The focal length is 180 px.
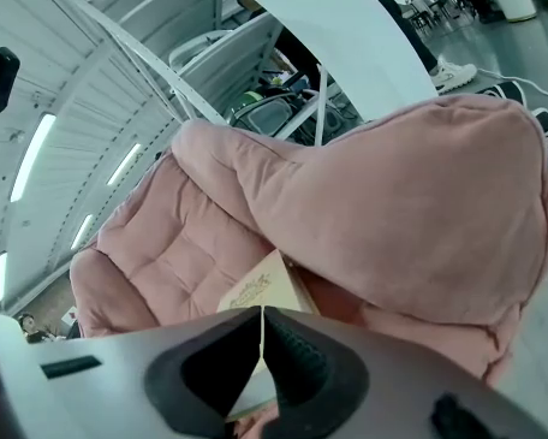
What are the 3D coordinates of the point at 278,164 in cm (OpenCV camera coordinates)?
(0.7, -8.8, 28.2)

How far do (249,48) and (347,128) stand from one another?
2.864ft

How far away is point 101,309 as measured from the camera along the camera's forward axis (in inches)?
12.47

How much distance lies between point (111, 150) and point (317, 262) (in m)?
4.856

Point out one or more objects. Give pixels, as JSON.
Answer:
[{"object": "book", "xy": [264, 284]}]

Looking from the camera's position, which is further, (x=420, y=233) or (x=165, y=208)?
(x=165, y=208)

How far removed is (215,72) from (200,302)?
3.036 ft

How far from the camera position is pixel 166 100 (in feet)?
3.841

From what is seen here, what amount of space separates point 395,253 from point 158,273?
20.89 inches

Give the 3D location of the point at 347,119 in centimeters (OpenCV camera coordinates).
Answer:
(57.2, -75.6, 124.0)

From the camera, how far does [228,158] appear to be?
1.205 feet

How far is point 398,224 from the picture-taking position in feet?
0.386

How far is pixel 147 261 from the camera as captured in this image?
1.453 feet

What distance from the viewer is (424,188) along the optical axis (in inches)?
3.90

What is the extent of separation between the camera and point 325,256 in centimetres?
19.7

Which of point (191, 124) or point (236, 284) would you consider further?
point (191, 124)

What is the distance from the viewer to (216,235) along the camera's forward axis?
0.443 m
